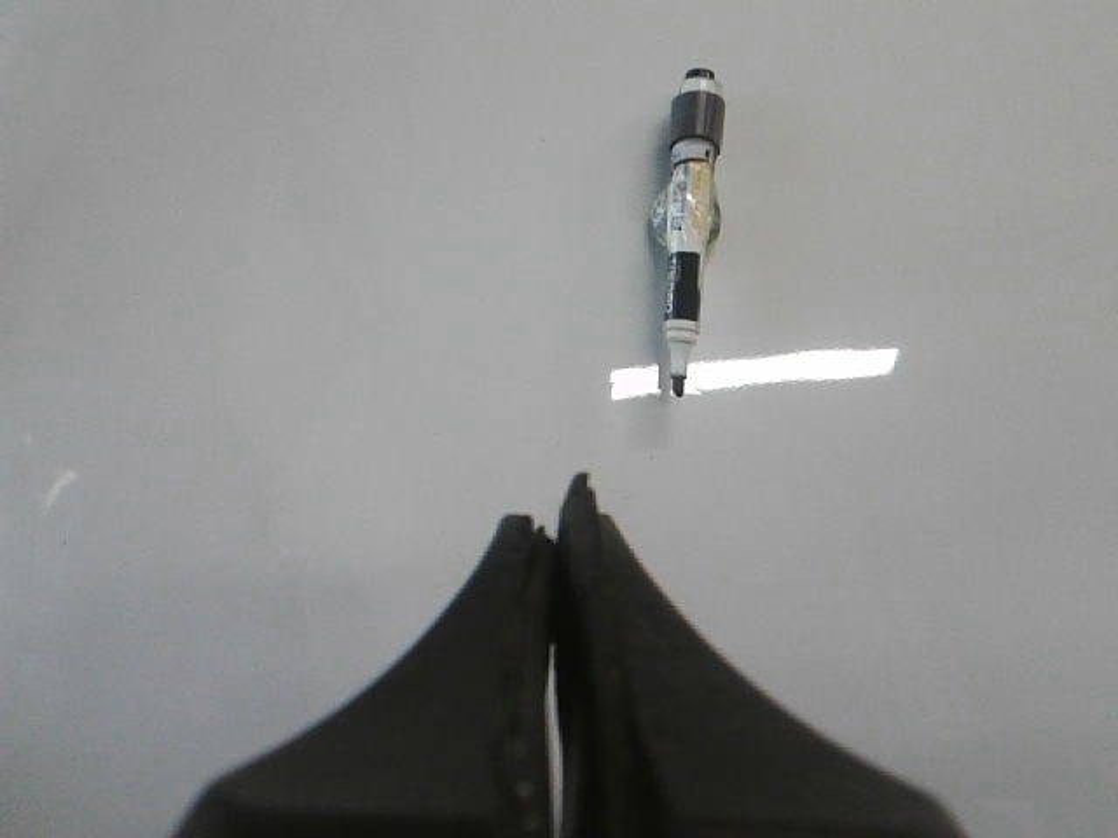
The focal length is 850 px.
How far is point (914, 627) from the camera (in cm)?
35.7
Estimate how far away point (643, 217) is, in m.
0.374
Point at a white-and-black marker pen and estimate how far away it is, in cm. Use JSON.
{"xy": [689, 201], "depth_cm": 34.7}
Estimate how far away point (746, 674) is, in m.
0.355
